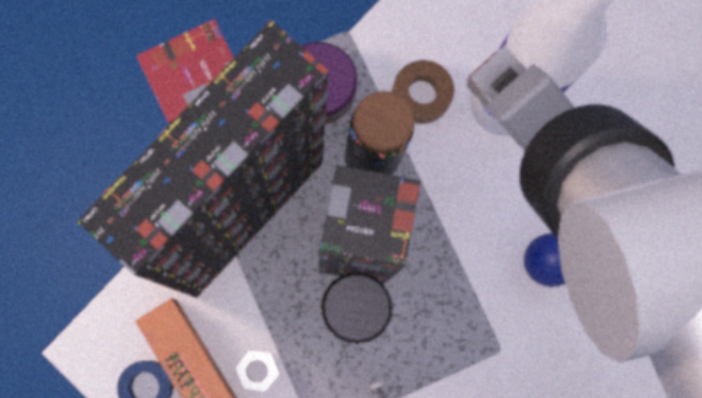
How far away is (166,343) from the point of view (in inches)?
28.62

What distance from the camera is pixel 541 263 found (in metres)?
0.749

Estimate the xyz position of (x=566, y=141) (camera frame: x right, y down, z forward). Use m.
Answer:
(0.115, -0.030, 0.403)

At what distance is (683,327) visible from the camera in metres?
0.315

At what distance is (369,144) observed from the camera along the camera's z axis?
671 mm

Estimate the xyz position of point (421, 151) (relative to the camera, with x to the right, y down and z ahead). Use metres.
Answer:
(0.076, -0.051, 0.817)

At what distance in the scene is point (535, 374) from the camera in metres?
0.777

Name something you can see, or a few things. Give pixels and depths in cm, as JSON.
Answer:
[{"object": "box", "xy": [218, 167], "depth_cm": 51.5}, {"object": "nut", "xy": [248, 379], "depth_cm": 73.9}]

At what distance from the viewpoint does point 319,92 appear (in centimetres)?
56.0

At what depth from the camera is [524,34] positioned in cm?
64.1

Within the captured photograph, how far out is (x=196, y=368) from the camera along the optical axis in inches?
28.49

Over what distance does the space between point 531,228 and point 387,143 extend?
0.227m

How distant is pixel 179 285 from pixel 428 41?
402mm
